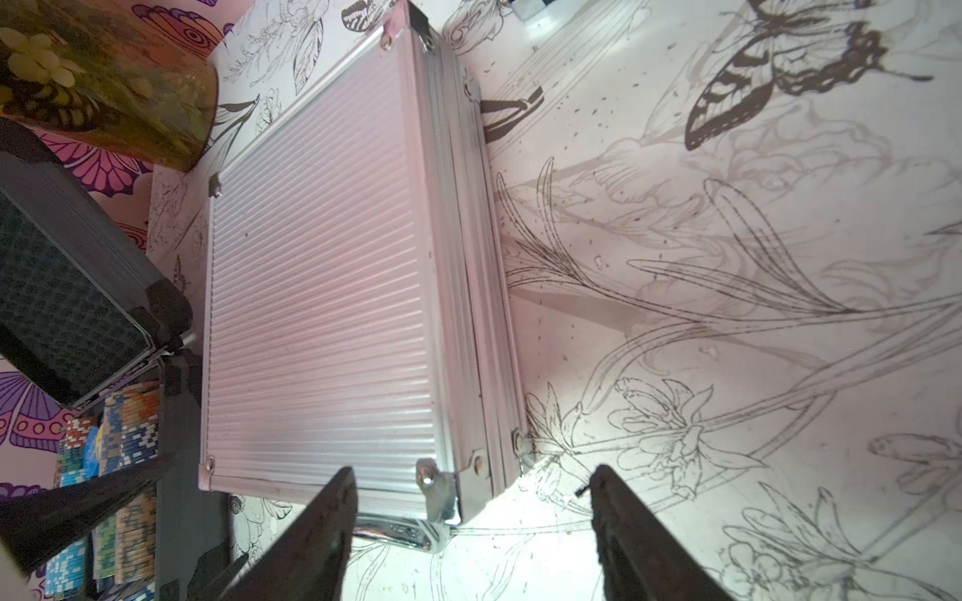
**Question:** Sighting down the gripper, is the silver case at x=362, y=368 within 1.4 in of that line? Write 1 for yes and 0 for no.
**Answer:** 0

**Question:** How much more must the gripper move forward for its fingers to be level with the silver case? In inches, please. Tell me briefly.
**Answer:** About 2.4 in, forward only.

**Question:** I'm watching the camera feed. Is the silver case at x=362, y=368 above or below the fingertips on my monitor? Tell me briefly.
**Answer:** The silver case at x=362, y=368 appears above the fingertips in the camera image.

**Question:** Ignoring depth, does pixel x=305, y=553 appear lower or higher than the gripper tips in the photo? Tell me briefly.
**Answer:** In the photo, pixel x=305, y=553 appears lower than the gripper tips.

